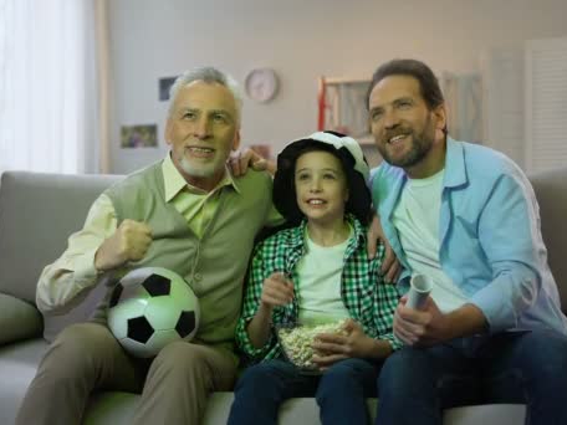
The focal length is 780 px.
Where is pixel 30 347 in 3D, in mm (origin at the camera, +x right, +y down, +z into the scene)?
(-703, 375, 2151)

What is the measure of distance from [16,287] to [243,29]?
11.4ft

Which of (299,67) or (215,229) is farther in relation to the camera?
(299,67)

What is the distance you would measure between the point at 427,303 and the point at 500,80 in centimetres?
360

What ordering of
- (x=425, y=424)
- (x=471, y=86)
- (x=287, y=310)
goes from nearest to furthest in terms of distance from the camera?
(x=425, y=424)
(x=287, y=310)
(x=471, y=86)

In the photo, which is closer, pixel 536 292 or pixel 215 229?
pixel 536 292

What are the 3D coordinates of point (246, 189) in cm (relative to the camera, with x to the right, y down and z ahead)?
(-10, -6, 205)

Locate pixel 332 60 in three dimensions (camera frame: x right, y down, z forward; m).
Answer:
(0.33, -1.01, 5.18)

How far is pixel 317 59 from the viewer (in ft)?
17.1

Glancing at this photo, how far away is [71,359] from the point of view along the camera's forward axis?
160 centimetres

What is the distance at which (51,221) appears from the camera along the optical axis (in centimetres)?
227

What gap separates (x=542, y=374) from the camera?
1436mm

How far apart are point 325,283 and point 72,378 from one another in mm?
629

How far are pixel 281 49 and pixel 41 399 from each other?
4045mm

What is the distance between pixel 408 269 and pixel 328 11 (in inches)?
143

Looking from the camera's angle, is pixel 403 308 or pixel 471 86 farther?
pixel 471 86

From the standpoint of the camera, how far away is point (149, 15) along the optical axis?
5570 millimetres

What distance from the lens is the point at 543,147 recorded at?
4606mm

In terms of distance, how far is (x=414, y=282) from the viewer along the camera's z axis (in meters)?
1.37

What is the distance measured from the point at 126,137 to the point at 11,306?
3515 millimetres

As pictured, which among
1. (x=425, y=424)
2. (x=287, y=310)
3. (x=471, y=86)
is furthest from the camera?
(x=471, y=86)

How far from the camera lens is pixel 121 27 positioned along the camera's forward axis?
5.63 metres

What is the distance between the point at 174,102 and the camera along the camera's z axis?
2014 mm
